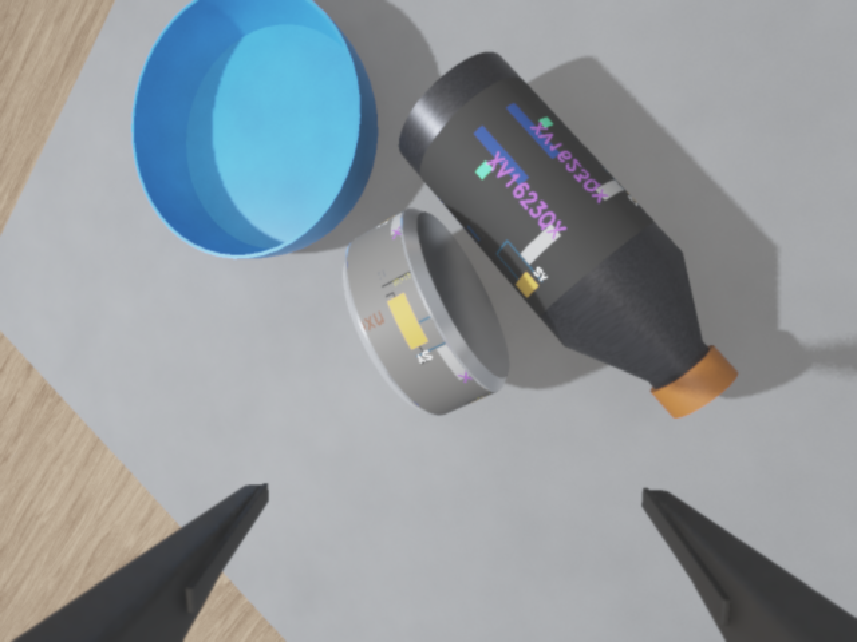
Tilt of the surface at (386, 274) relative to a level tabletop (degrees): 20
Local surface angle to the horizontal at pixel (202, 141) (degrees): 0
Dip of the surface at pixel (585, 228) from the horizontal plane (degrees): 16
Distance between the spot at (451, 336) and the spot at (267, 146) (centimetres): 17.7
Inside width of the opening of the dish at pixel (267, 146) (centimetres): 13.0
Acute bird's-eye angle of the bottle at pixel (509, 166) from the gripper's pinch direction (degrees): 49
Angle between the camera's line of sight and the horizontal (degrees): 71
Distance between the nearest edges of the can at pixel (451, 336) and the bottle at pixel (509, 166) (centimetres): 0.6
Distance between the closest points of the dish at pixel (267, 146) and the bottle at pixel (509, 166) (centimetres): 2.2
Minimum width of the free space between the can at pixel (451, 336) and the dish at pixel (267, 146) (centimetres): 2.7
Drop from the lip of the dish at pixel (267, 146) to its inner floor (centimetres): 3.2
